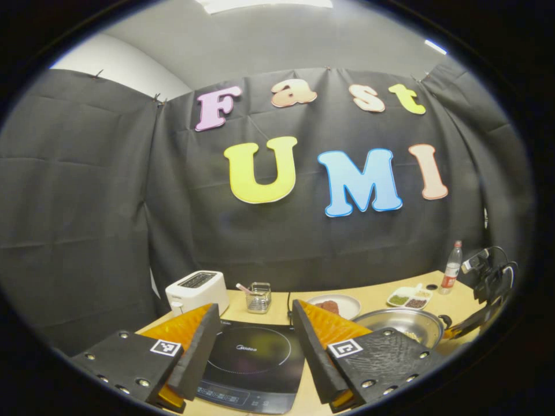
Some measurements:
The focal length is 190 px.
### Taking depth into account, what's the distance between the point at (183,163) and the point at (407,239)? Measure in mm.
Estimated: 1276 millimetres.

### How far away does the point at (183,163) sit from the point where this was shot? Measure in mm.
Somewhere near 923 millimetres.

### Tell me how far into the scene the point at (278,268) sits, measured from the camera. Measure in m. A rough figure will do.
0.82 metres from the camera.

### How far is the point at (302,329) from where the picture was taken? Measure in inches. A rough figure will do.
The camera is 4 inches from the point at (302,329).

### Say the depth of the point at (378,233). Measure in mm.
Roughly 765 millimetres.

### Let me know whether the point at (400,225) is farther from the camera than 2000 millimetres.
No

